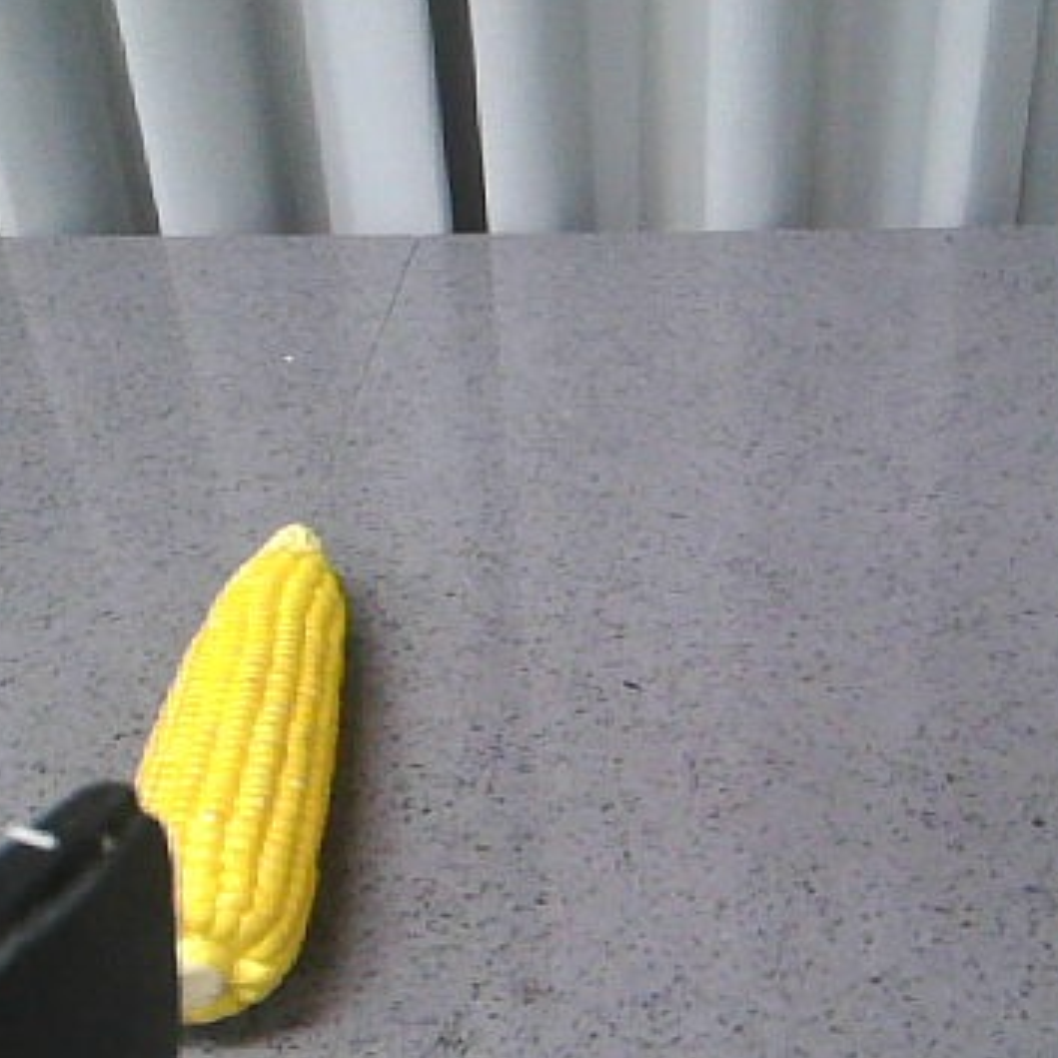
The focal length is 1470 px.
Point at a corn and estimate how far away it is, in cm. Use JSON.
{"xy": [241, 756], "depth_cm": 37.0}
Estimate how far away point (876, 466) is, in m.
0.564
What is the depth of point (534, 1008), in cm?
35.9
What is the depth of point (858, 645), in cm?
47.3
